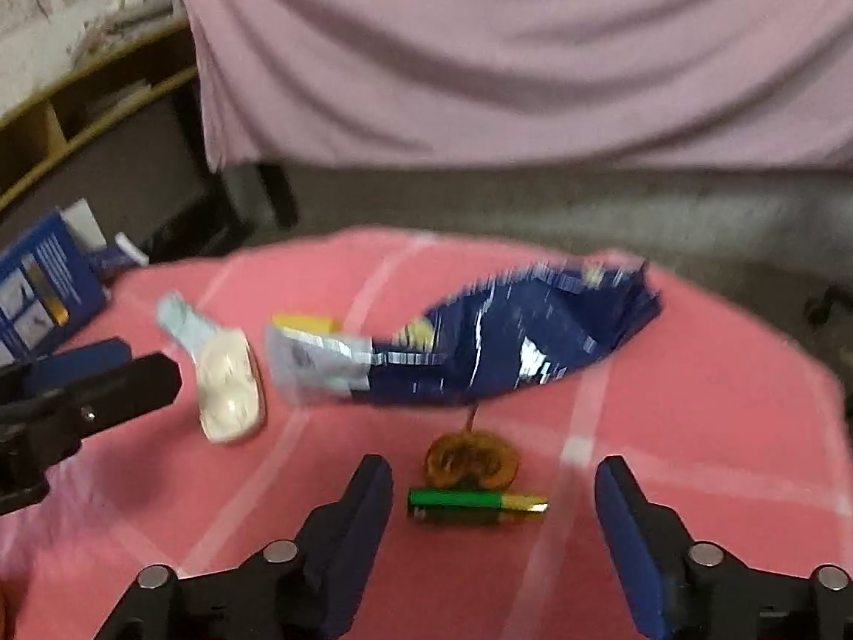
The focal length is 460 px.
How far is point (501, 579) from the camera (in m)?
0.112
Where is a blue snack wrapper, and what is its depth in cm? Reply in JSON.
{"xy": [535, 325], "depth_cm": 15.7}
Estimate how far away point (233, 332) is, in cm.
17.9
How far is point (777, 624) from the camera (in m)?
0.057
